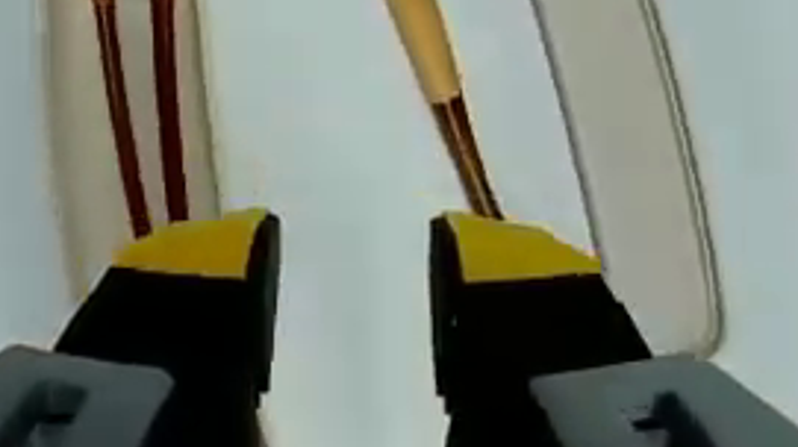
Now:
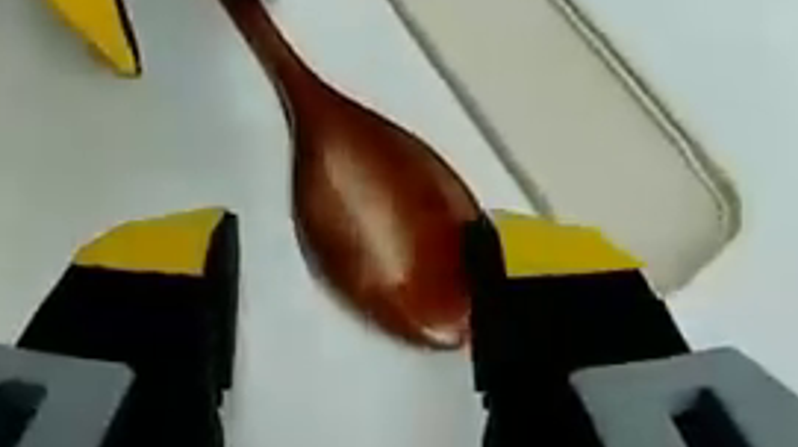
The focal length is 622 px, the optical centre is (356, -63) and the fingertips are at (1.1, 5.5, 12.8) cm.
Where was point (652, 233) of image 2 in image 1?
[661, 331]
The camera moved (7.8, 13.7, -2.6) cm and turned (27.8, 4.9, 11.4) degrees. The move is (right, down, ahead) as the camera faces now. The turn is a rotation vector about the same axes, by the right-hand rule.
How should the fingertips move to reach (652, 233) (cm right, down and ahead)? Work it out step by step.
In image 1: (661, 331)
Lens distortion: too large to triangulate
Estimated depth ≈ 13.6 cm
Right of the camera ≈ 7.7 cm
Down from the camera ≈ 7.8 cm
From the fingertips = (right, down, depth) − fingertips = (7.7, 7.8, 13.6) − (1.1, 5.5, 12.8) = (6.6, 2.3, 0.8) cm
Would closing now pinch that exact spot? no
